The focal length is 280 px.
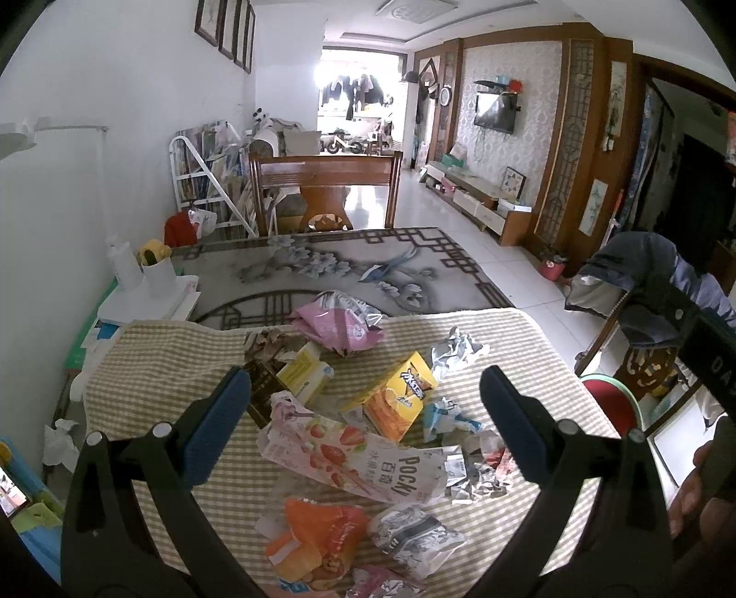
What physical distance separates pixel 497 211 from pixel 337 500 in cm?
284.6

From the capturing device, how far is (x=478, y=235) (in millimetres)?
2639

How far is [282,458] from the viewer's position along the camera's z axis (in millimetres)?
215

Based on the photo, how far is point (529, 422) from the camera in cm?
6.6

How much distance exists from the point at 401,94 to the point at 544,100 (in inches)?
121.02

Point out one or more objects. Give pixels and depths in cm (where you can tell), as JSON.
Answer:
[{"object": "pink strawberry-printed Pocky wrapper", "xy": [354, 460], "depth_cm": 19.7}, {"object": "orange packet", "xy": [318, 534]}, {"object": "yellow-orange box", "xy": [398, 400], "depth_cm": 27.6}, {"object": "beige-and-white checked cloth", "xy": [152, 368], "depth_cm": 30.5}, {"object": "grey floral mat", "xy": [331, 267], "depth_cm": 59.8}]

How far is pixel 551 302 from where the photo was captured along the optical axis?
1.814 meters

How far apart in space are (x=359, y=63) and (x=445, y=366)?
5604 mm

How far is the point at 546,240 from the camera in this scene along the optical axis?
7.362 ft

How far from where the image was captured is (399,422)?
26.0 centimetres

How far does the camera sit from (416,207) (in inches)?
123.22

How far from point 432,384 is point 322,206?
582 mm

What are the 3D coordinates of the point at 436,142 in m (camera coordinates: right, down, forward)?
(1.100, -2.265, 3.890)

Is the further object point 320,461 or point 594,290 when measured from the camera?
point 594,290

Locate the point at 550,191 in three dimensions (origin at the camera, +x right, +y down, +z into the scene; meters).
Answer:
(1.699, -0.891, 2.086)

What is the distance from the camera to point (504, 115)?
243.3 cm

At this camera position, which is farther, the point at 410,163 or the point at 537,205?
the point at 410,163

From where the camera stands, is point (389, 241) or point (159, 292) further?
point (389, 241)
